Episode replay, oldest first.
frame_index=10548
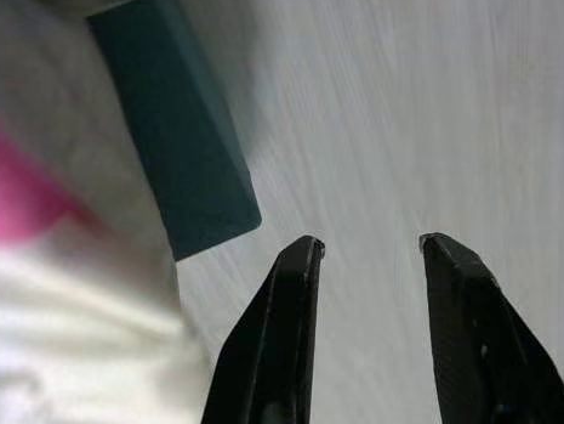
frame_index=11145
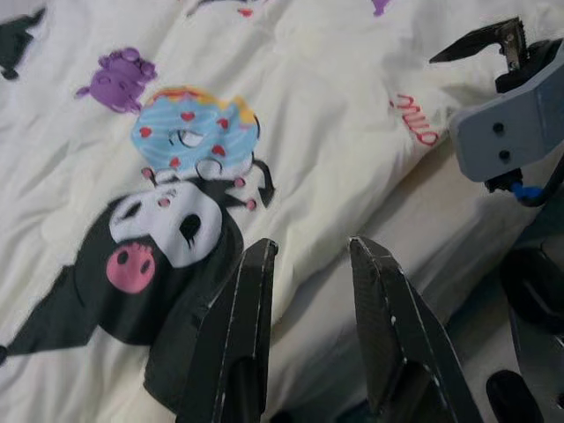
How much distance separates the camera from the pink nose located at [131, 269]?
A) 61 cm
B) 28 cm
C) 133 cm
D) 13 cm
B
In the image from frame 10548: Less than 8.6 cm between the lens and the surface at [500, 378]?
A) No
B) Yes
B
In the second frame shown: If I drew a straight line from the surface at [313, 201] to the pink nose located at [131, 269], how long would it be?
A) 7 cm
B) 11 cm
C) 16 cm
C
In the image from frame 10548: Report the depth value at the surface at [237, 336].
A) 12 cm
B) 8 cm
B
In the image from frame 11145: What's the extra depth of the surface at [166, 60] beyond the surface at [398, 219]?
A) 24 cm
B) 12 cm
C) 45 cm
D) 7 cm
B
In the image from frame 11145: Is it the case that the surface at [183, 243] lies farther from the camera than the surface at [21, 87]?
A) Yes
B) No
B
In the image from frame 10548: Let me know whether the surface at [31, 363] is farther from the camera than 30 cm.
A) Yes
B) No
B
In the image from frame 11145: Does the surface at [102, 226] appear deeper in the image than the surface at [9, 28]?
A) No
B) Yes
A
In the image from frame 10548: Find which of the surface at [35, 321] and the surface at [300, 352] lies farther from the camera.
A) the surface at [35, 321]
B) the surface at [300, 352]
A
